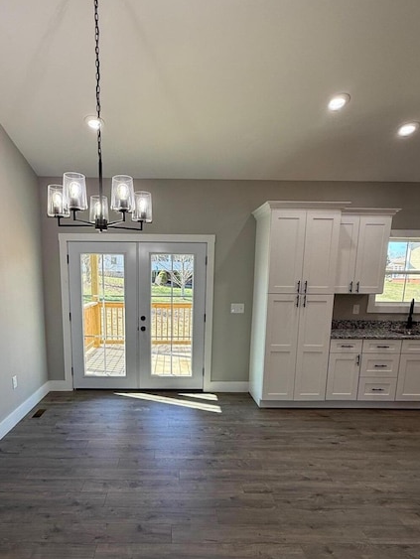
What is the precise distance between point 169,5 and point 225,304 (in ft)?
9.30

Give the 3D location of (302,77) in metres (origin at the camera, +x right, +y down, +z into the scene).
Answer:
(0.71, -1.57, 3.15)

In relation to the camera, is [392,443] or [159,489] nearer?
[159,489]

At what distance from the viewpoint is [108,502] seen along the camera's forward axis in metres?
2.05

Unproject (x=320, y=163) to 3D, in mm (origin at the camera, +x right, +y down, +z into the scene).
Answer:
(1187, -1223, 4204)

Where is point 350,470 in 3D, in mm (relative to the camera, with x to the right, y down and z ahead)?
(1141, 1567, 2690)

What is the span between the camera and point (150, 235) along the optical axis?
13.9 feet

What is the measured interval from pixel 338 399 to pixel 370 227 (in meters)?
1.98

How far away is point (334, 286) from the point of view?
13.2 ft

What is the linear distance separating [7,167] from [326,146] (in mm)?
3232

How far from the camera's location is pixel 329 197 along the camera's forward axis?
178 inches

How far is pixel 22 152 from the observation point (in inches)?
147

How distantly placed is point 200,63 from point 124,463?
323 cm

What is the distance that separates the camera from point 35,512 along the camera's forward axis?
190 cm

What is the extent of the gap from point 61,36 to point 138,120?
0.92 metres

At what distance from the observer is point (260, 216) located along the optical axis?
4.26 meters

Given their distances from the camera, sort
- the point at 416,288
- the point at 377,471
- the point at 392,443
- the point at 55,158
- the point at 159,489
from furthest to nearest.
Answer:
the point at 416,288 → the point at 55,158 → the point at 392,443 → the point at 377,471 → the point at 159,489

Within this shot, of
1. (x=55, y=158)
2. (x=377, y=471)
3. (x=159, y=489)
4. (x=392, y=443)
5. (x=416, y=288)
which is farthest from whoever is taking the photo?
(x=416, y=288)

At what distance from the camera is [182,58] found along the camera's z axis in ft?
9.59

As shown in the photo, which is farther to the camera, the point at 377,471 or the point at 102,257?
the point at 102,257

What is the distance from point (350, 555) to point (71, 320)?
3678 millimetres

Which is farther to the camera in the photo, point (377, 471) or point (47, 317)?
point (47, 317)

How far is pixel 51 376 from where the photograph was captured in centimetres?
416
